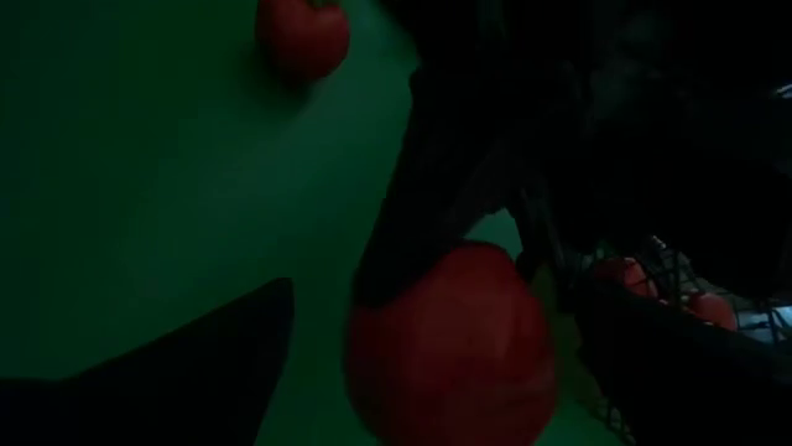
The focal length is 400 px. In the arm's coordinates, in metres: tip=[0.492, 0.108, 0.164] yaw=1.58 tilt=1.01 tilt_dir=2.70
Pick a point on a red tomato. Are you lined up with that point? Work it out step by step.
Red tomato: pixel (452, 369)
Going straight down, the gripper lands at: (425, 298)
Gap right in the image ~ 0.011 m
Gap up in the image ~ -0.018 m
Image right, in the arm's axes = (cos(yaw), sin(yaw)) = (cos(1.58), sin(1.58)) = (-0.009, 1.000)
Image up, in the arm's axes = (-sin(yaw), cos(yaw)) = (-1.000, -0.009)
Move = gap right * image right + gap up * image up = 0.011 * (-0.009, 1.000) + (-0.018) * (-1.000, -0.009) = (0.018, 0.011) m
New position = tip + move = (0.492, 0.108) + (0.018, 0.011) = (0.510, 0.119) m
Distance to move = sqrt(0.018**2 + 0.011**2) = 0.021 m
Lined up (within 0.02 m)? 0.021 >= 0.02, so no
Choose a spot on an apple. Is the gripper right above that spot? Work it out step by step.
Apple: pixel (301, 29)
Going straight down, the gripper lands at: (425, 298)
Gap right in the image ~ -0.022 m
Gap up in the image ~ 0.216 m
Image right, in the arm's axes = (cos(yaw), sin(yaw)) = (cos(1.58), sin(1.58)) = (-0.009, 1.000)
Image up, in the arm's axes = (-sin(yaw), cos(yaw)) = (-1.000, -0.009)
Move = gap right * image right + gap up * image up = -0.022 * (-0.009, 1.000) + 0.216 * (-1.000, -0.009) = (-0.216, -0.024) m
New position = tip + move = (0.492, 0.108) + (-0.216, -0.024) = (0.276, 0.084) m
Distance to move = sqrt((-0.216)**2 + (-0.024)**2) = 0.217 m
Lined up (within 0.02 m)? 0.217 >= 0.02, so no
